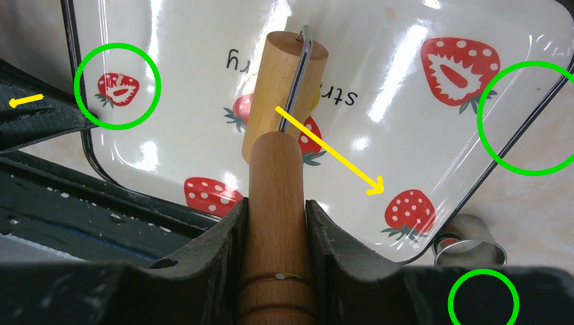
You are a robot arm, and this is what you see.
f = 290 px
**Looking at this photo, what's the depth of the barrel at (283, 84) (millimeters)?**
It's about 173 mm away.

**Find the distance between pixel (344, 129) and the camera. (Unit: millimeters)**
That's 249 mm.

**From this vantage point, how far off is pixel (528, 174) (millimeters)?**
It's about 250 mm away.

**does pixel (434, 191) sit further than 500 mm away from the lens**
No.

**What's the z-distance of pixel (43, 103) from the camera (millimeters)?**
The depth is 242 mm.

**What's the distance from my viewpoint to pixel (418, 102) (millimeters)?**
Pixel (418, 102) sits about 228 mm away.

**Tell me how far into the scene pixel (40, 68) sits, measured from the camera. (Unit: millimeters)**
Estimated at 262 mm.

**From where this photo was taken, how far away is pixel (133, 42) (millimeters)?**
235 mm, roughly.

